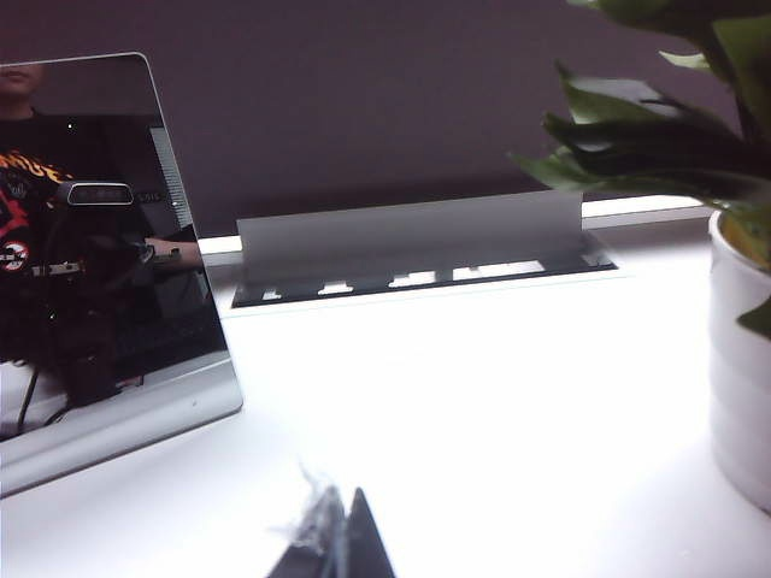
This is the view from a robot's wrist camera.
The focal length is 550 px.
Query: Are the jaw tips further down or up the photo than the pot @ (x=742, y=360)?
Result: Down
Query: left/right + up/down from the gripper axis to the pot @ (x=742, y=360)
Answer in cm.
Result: 16.7 centimeters to the right, 7.1 centimeters down
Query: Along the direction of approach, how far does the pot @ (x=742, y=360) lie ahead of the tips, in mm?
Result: Approx. 141 millimeters
